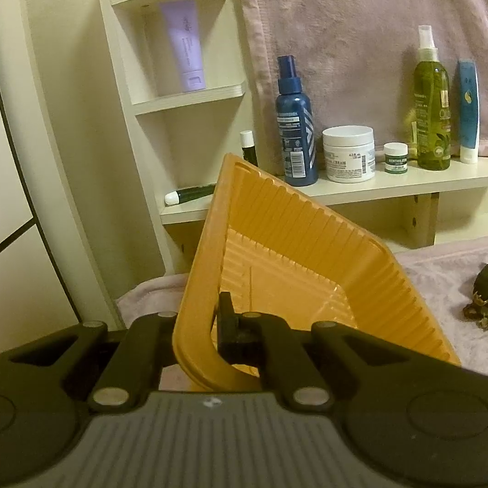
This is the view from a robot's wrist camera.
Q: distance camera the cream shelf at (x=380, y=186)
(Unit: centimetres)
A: The depth is 35.7 centimetres.
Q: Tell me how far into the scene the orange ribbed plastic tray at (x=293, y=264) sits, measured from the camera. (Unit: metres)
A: Looks like 0.357 metres.
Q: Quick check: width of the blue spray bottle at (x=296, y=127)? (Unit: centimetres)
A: Looks like 4.0 centimetres.
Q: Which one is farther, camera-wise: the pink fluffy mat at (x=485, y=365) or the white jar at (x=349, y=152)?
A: The white jar is farther.
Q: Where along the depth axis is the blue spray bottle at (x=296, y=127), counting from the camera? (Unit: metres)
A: The depth is 0.369 metres.
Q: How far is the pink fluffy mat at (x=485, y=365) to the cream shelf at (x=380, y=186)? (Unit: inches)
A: About 9.0 inches.
